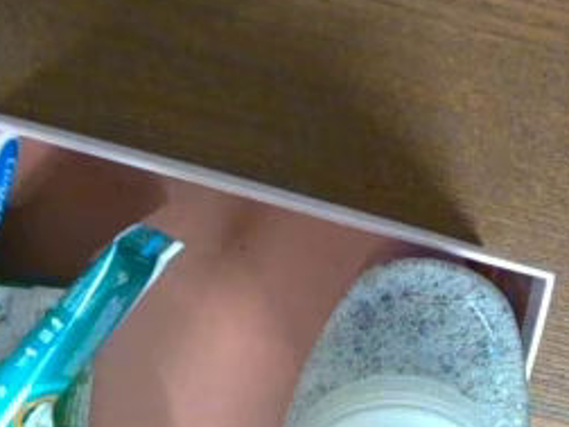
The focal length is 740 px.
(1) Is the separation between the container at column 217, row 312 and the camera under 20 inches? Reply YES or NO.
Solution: YES
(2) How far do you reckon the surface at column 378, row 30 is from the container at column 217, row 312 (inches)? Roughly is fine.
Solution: 5 inches
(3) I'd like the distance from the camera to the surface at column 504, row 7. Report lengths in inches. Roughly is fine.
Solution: 10 inches
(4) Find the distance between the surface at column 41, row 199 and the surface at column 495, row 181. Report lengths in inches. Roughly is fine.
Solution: 7 inches
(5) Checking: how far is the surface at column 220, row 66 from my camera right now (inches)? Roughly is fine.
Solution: 11 inches
